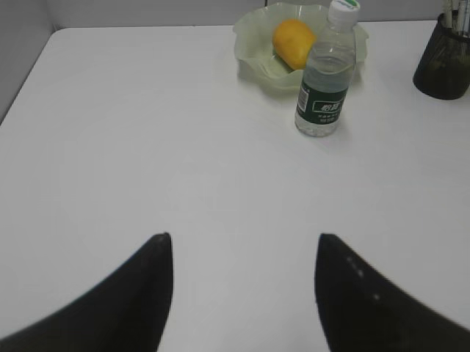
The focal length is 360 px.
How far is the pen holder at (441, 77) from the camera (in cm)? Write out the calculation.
True size ≈ 9.2 cm
Edges: (434, 96), (460, 36)
Size in pixels = √((460 - 434)² + (96 - 36)²) = 65 px
Distance from the camera = focal length · true size / size in pixels = 360 · 9.2 / 65 = 51.0 cm
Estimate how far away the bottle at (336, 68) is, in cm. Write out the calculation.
True size ≈ 5.5 cm
Edges: (307, 60), (353, 73)
Size in pixels = √((353 - 307)² + (73 - 60)²) = 48 px
Distance from the camera = focal length · true size / size in pixels = 360 · 5.5 / 48 = 41.2 cm
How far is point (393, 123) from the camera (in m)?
0.504
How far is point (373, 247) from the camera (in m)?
0.376
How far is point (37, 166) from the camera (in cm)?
44.4
